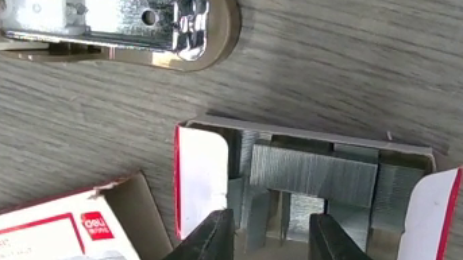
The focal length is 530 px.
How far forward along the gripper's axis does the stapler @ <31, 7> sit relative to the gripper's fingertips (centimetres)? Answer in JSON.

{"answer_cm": 4}

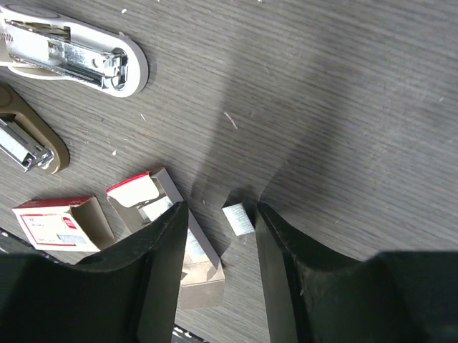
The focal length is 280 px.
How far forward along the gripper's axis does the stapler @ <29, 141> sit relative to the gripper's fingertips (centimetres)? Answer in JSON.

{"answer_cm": 4}

